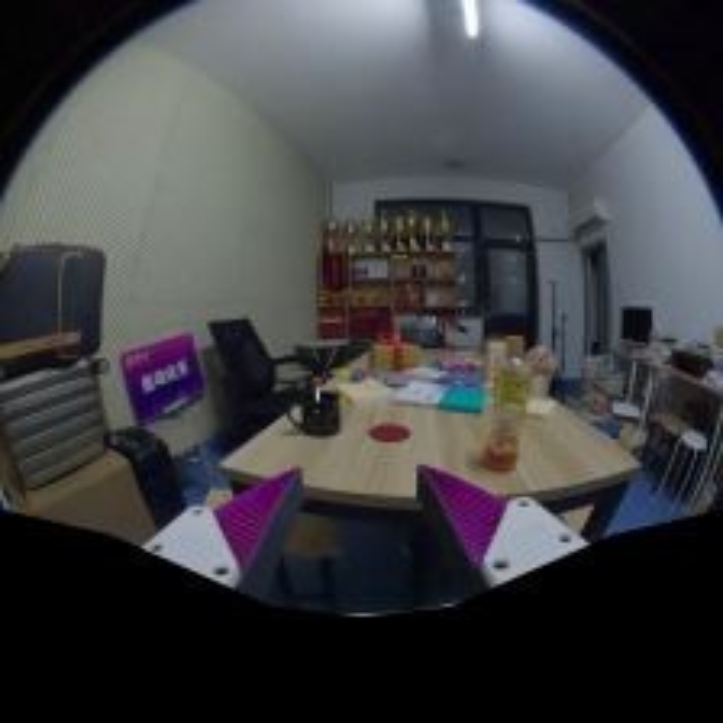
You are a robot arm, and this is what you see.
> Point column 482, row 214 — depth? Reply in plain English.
That's 3.40 meters.
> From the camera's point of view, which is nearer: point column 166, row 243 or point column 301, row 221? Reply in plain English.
Point column 166, row 243, I think.
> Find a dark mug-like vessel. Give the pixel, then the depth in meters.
column 317, row 411, 0.58 meters
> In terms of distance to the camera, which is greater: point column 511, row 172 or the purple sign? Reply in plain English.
My answer is point column 511, row 172.
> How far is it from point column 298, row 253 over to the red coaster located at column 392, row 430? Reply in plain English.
My estimate is 2.93 meters.
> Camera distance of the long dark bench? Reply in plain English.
This image doesn't seem to have a long dark bench in it.
